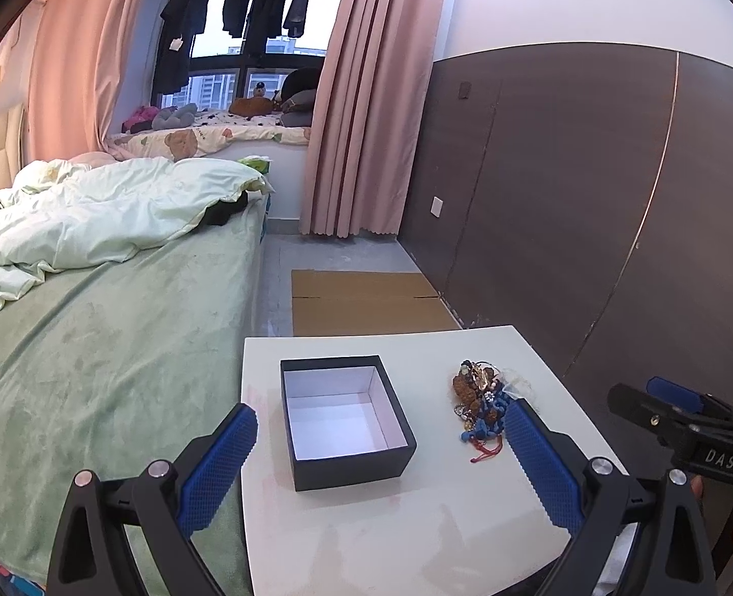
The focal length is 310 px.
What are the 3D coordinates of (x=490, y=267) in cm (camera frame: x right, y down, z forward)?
(46.4, -11.7, 111.1)

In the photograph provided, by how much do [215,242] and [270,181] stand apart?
1155mm

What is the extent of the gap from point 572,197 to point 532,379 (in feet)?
2.028

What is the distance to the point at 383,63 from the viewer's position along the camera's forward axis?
1.288 metres

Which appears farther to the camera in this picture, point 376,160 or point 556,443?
point 376,160

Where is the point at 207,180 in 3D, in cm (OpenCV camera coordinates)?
(-42.9, -31.7, 72.0)

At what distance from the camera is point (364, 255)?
5.775 ft

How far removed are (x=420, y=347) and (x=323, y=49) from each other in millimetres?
2589

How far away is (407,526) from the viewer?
0.221 metres

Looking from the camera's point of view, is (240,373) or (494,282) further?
(494,282)

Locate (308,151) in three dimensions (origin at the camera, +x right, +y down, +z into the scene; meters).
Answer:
(-0.318, -0.790, 1.536)

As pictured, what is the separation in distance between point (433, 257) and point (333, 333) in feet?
2.290

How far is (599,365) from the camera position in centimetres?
63.3

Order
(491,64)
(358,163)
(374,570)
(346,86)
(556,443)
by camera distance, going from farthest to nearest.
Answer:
(358,163)
(346,86)
(491,64)
(374,570)
(556,443)

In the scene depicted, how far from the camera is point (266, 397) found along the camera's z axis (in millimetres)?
324

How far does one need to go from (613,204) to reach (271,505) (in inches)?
35.46

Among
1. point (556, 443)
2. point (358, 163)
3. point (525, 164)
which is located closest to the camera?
point (556, 443)

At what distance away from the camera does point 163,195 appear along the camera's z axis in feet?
2.190

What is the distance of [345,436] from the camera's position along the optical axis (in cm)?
29.9

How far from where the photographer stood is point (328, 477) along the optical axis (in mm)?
232

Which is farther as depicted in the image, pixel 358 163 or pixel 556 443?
pixel 358 163

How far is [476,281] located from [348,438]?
3.408 ft

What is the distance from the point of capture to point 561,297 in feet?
2.546
